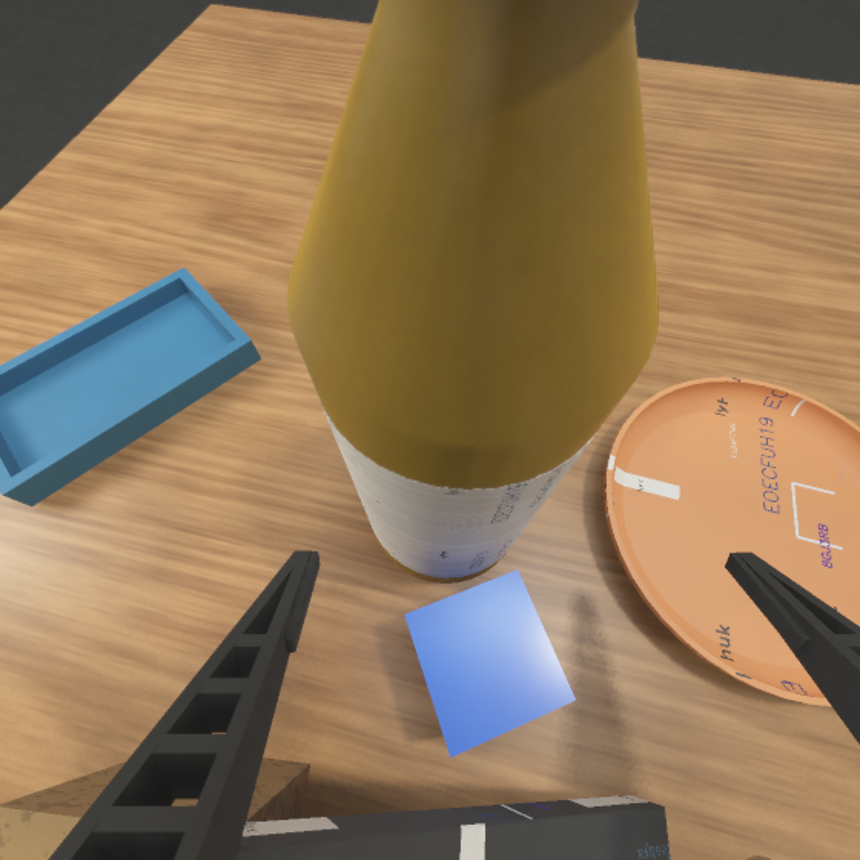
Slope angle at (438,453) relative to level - 90 deg
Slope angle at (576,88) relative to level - 63 deg
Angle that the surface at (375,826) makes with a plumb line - 1 deg
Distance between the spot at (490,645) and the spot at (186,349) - 20.3 centimetres
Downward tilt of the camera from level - 63 deg
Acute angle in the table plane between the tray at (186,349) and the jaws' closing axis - 43 deg
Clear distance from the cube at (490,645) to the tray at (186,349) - 14.9 centimetres
